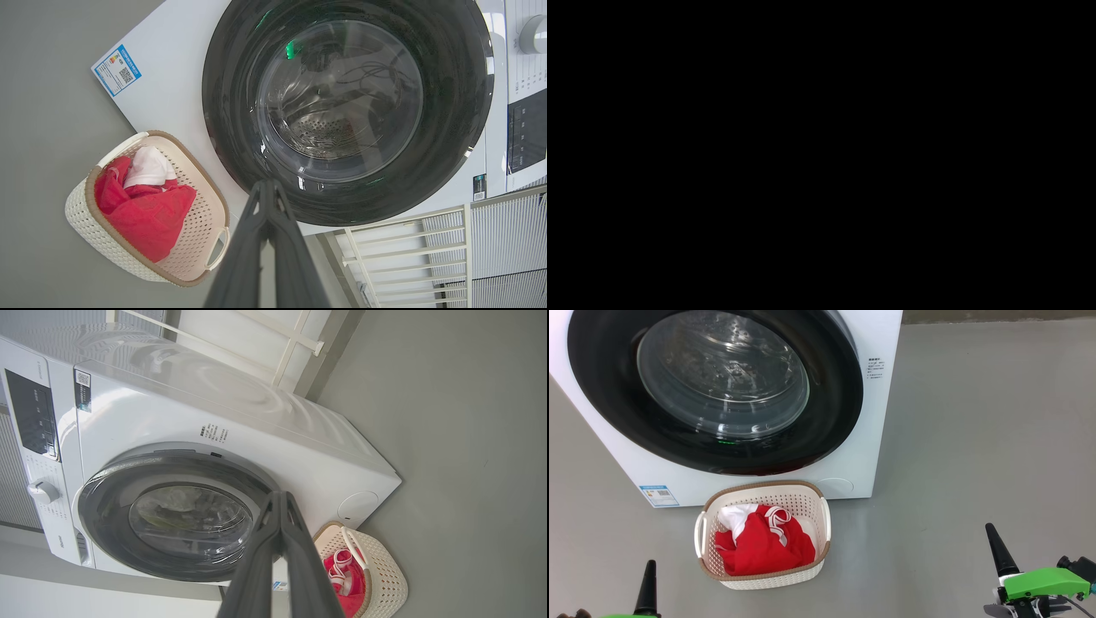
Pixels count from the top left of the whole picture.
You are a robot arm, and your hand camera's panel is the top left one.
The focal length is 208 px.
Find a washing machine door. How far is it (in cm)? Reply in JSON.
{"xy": [341, 102], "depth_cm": 38.5}
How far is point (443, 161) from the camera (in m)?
0.339
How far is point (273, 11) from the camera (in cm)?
30.1
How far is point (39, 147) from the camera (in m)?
0.319
